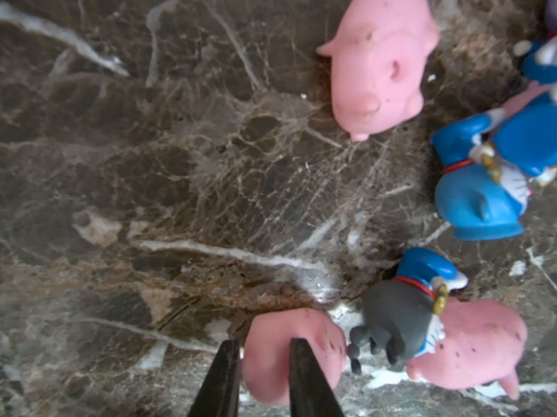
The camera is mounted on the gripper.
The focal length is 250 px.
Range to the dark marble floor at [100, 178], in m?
0.09 meters.
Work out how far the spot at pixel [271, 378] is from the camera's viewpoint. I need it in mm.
89 millimeters.
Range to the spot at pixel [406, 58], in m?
0.08 meters.
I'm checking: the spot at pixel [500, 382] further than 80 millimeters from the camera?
Yes.
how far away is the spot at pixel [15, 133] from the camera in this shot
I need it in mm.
83 millimeters.
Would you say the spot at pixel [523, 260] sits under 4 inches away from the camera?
No.
